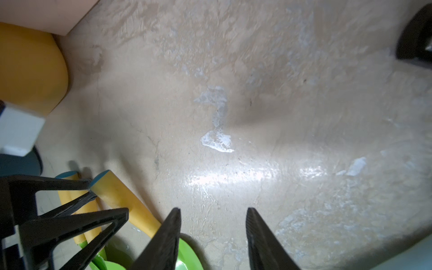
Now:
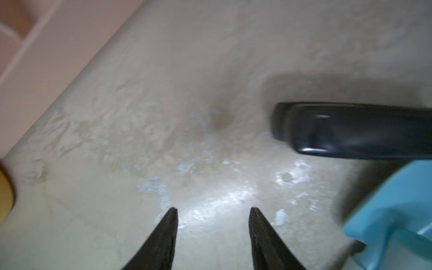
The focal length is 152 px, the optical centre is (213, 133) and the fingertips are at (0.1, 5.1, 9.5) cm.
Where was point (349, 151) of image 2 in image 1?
out of view
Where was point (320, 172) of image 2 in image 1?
out of view
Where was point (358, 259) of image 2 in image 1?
out of view
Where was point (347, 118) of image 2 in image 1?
out of view
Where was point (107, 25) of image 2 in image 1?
out of view
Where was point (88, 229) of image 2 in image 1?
[132, 132]
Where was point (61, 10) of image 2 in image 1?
out of view
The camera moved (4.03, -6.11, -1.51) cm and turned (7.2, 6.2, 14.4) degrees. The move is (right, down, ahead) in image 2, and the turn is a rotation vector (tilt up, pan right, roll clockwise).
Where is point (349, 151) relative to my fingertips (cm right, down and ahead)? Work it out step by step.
Same point in image 1: out of view, so can't triangulate
Depth ~ 8.7 cm
Right of the camera = (x - centre x) * depth / focal length = (349 - 213) * 8.7 / 152 = 7.8 cm
Down from the camera = (y - centre y) * depth / focal length = (151 - 133) * 8.7 / 152 = 1.0 cm
Offset = (right, down, depth) - fingertips = (7.8, 1.0, 8.7) - (0.1, 5.1, 9.5) = (7.7, -4.1, -0.8) cm
Between the fingers? no
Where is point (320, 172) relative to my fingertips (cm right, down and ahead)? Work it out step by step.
Same point in image 1: out of view, so can't triangulate
Depth ~ 12.9 cm
Right of the camera ~ 9.2 cm
Down from the camera ~ 3.0 cm
Offset = (right, down, depth) - fingertips = (9.2, 3.0, 12.9) - (0.1, 5.1, 9.5) = (9.1, -2.1, 3.4) cm
Between the fingers? no
